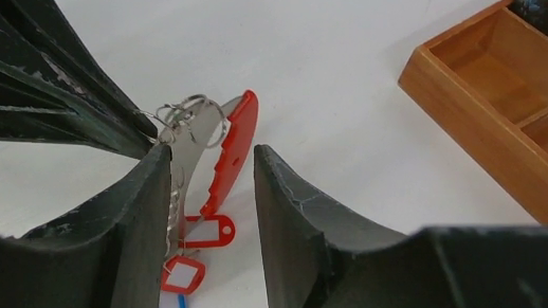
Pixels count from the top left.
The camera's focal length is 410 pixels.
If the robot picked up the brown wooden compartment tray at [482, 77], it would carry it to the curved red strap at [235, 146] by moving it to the left in the frame.
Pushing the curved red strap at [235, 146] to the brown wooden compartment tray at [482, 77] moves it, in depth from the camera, farther
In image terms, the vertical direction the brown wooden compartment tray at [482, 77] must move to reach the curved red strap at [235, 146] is down.
